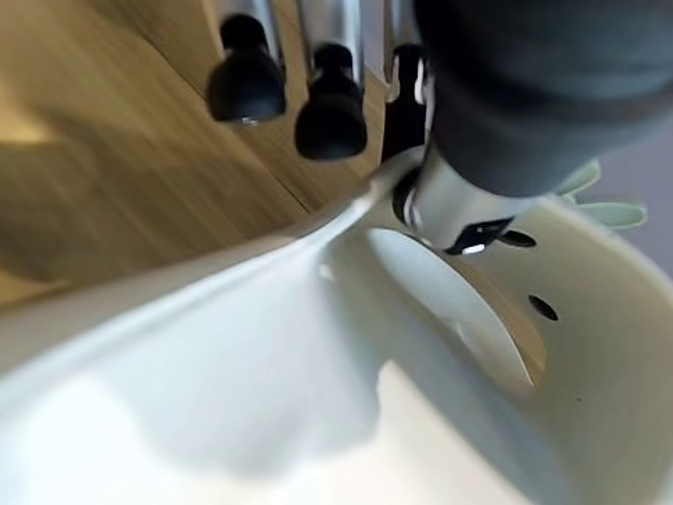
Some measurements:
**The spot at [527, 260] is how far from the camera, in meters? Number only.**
0.170

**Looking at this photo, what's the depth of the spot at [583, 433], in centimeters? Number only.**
16.6

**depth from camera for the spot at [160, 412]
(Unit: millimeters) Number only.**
142

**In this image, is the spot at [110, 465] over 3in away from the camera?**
Yes.

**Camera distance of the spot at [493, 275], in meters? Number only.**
0.193

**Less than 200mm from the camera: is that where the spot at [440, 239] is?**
Yes.

